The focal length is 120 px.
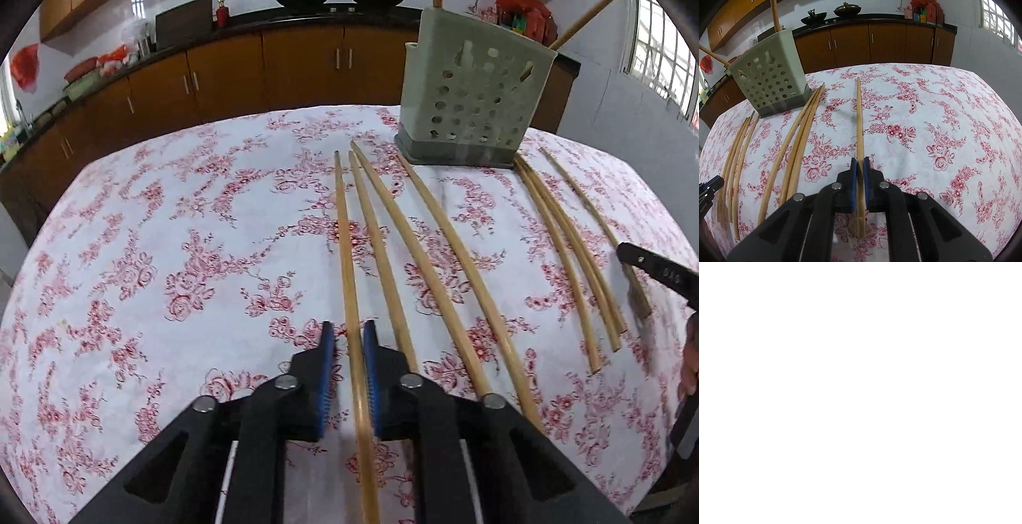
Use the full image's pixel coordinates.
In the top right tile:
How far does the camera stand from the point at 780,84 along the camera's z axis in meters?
0.167

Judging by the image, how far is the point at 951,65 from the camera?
1197 mm

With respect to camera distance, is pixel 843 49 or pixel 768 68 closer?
pixel 768 68

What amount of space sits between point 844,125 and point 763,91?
16.5 cm

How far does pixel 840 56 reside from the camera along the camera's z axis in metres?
1.131

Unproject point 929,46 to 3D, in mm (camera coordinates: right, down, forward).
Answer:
(831, -1016, 1046)

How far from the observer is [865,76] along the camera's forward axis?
0.840 feet

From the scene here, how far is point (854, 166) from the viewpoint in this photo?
105 mm

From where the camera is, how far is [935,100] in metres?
0.190

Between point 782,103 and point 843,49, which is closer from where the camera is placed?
point 782,103

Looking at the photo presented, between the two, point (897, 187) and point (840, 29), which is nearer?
point (897, 187)

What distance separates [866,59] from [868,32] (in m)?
0.316

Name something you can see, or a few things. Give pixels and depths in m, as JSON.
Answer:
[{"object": "single chopstick", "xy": [859, 120], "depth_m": 0.165}, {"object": "pale perforated holder", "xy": [769, 84], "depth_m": 0.160}]

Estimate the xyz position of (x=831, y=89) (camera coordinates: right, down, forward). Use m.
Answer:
(-0.058, -0.084, 0.234)

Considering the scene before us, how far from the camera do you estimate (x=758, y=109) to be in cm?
19.2

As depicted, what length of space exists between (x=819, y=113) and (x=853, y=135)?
0.074 m

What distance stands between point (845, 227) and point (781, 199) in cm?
8.0

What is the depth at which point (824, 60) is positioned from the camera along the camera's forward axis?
1.139 metres
